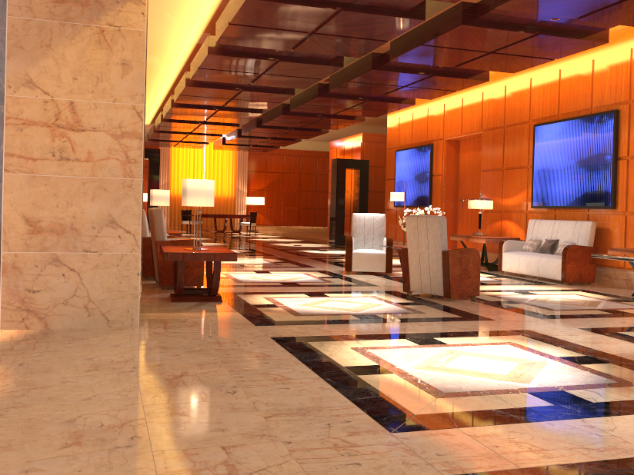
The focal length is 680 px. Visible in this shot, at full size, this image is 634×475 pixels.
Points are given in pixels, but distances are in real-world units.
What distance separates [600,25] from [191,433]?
762cm

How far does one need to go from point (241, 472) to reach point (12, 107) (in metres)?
3.79

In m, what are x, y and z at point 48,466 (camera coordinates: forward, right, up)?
(2.55, -1.00, -0.85)

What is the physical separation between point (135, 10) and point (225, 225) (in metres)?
19.8

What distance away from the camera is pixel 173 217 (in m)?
29.3

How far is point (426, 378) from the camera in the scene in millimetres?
4075

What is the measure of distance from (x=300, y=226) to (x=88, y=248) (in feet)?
84.8

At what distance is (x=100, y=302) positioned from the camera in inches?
213

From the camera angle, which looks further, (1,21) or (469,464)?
(1,21)

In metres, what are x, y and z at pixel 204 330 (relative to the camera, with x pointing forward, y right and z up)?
(5.43, -0.89, -0.74)

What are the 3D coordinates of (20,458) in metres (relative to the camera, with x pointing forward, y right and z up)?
(2.62, -1.13, -0.84)

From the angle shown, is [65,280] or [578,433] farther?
[65,280]

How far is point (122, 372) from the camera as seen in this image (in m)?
4.01

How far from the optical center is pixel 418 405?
11.5ft

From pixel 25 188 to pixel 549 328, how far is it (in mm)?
4518

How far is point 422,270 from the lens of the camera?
7921 millimetres

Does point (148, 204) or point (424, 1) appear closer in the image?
point (424, 1)

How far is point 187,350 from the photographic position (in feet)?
15.4

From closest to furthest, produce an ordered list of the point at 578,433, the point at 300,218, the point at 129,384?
the point at 578,433, the point at 129,384, the point at 300,218

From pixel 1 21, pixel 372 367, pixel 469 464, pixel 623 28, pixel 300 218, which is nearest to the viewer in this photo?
pixel 469 464

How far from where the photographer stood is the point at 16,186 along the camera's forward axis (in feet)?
17.0

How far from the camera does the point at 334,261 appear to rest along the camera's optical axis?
43.6 feet

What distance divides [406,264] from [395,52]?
3.64 m
